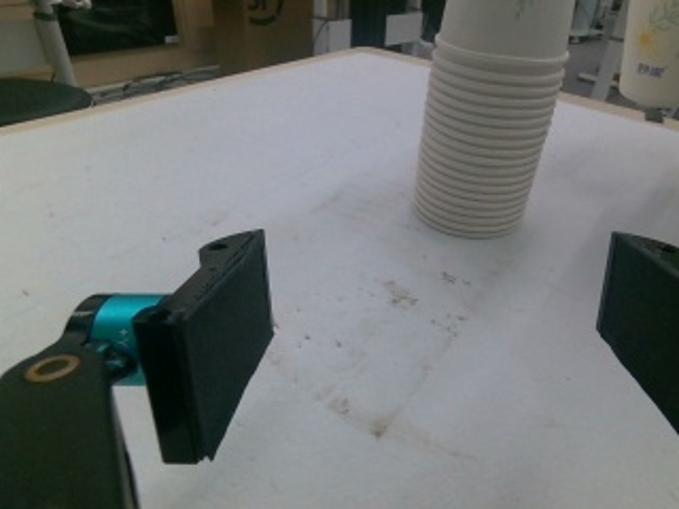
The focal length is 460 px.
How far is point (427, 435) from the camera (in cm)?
16.8
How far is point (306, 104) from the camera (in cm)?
44.7
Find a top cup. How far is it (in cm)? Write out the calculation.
Position in the image: (495, 26)
Endpoints: (440, 29), (567, 29)
Span in pixels = 567 - 440 = 127 px
Actual span ~ 6.2 cm
Depth = focal length * actual span / span in pixels = 460 * 6.2 / 127 = 22.5 cm
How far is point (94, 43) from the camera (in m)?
2.199
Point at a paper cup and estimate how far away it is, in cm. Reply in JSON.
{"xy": [671, 79], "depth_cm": 25.6}
